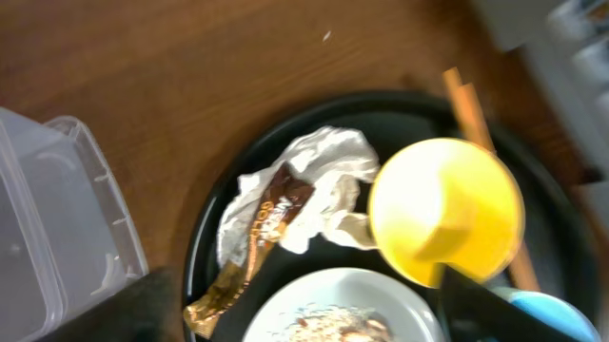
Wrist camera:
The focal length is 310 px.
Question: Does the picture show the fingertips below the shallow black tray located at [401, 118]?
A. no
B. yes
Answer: B. yes

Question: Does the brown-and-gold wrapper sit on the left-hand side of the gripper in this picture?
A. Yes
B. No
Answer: A. Yes

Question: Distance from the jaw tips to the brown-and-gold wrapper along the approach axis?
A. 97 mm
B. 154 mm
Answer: B. 154 mm

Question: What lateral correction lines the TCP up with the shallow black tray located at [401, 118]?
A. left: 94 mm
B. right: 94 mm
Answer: B. right: 94 mm

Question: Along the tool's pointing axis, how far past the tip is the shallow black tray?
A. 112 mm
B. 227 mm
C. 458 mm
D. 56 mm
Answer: B. 227 mm

